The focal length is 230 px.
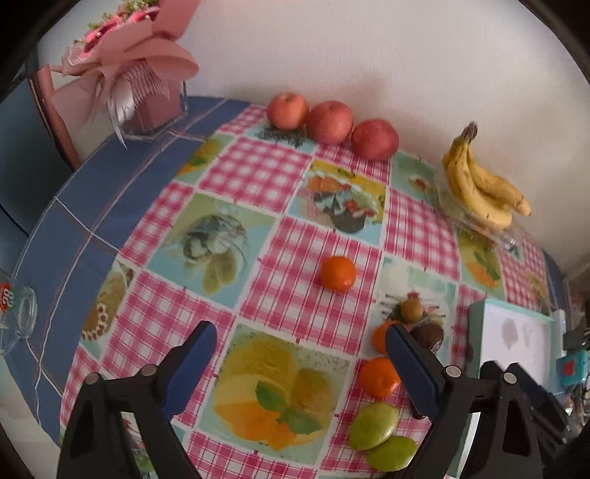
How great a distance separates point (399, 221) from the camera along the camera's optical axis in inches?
10.84

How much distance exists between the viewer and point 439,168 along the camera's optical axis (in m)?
0.291

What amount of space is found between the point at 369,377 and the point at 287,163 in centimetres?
27.6

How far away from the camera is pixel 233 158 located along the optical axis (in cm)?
28.9

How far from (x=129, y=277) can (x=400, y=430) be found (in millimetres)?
335

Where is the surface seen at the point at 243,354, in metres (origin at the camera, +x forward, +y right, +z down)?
(0.189, -0.050, 0.086)

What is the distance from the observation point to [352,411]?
17.5 centimetres

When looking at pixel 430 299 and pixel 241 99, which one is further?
pixel 241 99

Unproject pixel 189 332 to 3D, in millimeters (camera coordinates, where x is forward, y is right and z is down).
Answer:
(189, -103, 70)

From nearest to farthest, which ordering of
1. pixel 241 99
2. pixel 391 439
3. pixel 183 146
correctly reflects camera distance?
1. pixel 391 439
2. pixel 183 146
3. pixel 241 99

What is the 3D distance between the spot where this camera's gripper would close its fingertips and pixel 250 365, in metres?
0.092

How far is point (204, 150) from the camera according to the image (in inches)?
11.54

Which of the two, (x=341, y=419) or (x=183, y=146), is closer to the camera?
(x=341, y=419)

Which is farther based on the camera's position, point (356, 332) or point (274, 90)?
point (274, 90)

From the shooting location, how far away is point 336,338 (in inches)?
8.13

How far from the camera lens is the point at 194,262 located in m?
0.221

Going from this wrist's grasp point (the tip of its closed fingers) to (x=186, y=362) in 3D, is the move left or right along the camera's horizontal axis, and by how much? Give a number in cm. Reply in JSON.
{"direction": "left", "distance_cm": 4.4}

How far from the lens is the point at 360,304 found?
0.225m

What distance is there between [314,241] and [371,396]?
17.0 centimetres

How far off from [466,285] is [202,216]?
1.149ft

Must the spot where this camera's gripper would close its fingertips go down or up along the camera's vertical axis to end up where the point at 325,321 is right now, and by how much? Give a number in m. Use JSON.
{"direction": "down", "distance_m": 0.025}

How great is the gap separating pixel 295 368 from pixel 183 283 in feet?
0.455

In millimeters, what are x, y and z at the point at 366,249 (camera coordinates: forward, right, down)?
(251, 77, -11)

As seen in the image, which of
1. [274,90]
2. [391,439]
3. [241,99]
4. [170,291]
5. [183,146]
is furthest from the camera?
[241,99]

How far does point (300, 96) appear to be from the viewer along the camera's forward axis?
11.92 inches

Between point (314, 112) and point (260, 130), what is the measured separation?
0.095 m

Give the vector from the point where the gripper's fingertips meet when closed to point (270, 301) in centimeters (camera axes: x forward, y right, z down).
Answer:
(8.4, -2.7, 0.6)
